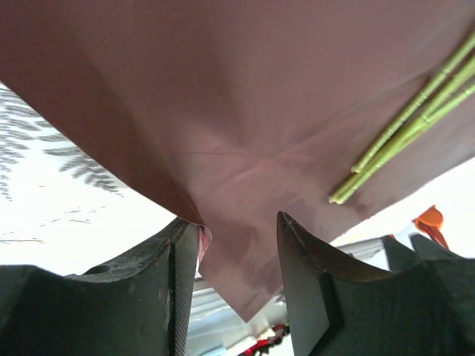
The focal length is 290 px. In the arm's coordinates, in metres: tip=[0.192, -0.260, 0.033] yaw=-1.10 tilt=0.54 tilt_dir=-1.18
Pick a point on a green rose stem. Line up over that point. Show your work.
Green rose stem: at (457, 57)
Spot straight below the gripper: (215, 183)
Error right in the picture ≈ 0.179 m
Error up in the picture ≈ 0.025 m
Picture right, in the arm's axes = (cos(yaw), sin(yaw)) = (cos(-1.10), sin(-1.10)) = (0.454, -0.891)
Picture up, in the arm's axes = (-sin(yaw), cos(yaw)) = (0.891, 0.454)
Move = error right × picture right + error up × picture up = 0.179 × (0.454, -0.891) + 0.025 × (0.891, 0.454) = (0.104, -0.148) m
Target = tip + move = (0.192, -0.260) + (0.104, -0.148) = (0.296, -0.408) m
Length of the move = √(0.104² + (-0.148)²) = 0.181 m
Lined up before the move (within 0.02 m)? 0.181 ≥ 0.02, so no
